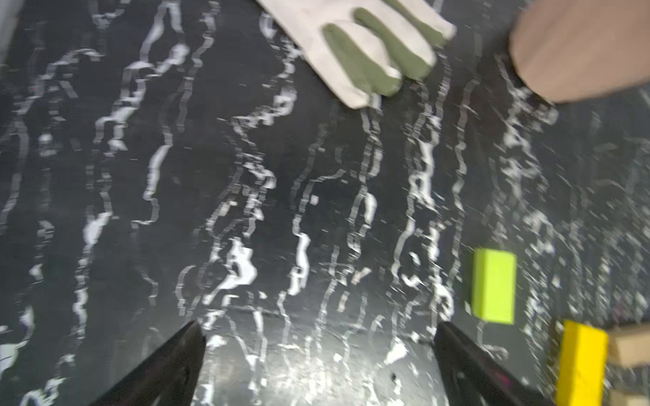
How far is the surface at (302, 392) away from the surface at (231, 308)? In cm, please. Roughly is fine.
approx. 9 cm
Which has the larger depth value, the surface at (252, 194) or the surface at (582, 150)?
the surface at (582, 150)
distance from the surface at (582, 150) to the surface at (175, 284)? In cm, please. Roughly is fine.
approx. 44 cm
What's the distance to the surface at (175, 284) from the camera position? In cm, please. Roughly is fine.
approx. 20 cm
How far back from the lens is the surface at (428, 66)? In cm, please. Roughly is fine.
approx. 24 cm
